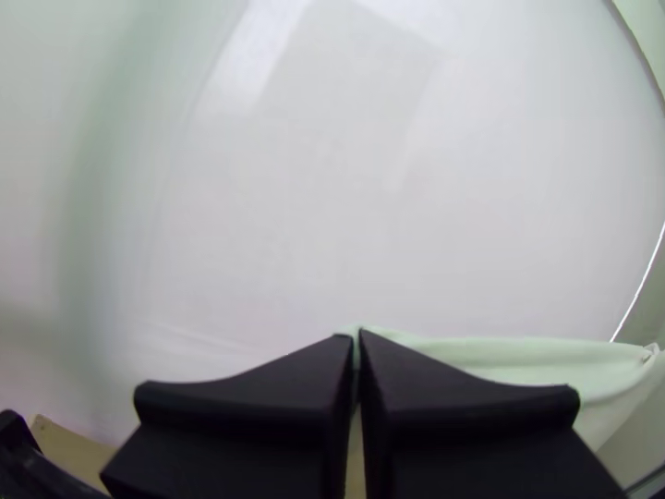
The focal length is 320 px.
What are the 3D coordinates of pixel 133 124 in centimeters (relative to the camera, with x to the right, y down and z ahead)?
(-24.1, -15.0, 30.7)

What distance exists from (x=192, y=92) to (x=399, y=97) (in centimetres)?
25.4

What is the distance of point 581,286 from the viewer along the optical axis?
58.9cm

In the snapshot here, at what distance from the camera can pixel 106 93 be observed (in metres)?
0.28

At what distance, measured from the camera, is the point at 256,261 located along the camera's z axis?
0.40 m

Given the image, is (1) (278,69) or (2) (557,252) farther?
(2) (557,252)

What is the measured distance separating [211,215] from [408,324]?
1.104ft

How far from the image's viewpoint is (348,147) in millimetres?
377

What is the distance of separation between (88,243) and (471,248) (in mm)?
563

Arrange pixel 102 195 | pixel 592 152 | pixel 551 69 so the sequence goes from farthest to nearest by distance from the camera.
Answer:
pixel 592 152 > pixel 551 69 > pixel 102 195

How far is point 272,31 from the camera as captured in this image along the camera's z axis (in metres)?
0.31

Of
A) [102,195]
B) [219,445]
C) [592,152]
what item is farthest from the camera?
[592,152]

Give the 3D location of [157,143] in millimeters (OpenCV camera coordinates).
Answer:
(-210, -126, 324)

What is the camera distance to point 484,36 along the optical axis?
14.04 inches

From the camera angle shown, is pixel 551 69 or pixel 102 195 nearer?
pixel 102 195

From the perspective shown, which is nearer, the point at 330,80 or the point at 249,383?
the point at 249,383

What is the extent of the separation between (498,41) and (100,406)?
908 millimetres

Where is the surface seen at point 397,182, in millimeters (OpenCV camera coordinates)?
(84, -88, 405)

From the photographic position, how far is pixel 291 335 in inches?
17.58

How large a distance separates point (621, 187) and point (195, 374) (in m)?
0.98

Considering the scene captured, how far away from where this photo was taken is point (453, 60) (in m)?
0.36

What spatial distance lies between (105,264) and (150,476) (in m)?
0.43

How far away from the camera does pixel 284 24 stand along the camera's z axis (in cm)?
30.8
